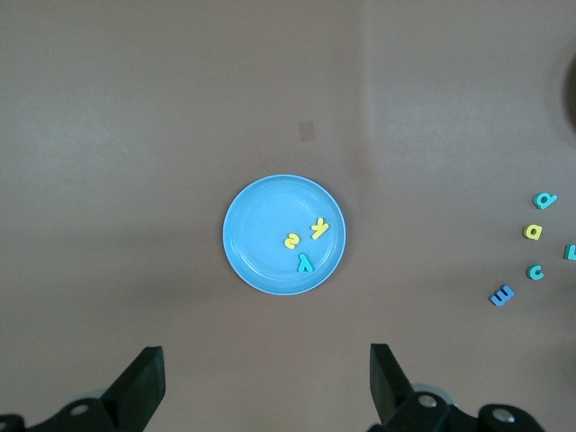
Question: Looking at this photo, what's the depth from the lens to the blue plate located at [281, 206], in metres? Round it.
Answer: 0.58 metres or so.

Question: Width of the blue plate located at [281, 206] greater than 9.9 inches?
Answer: no

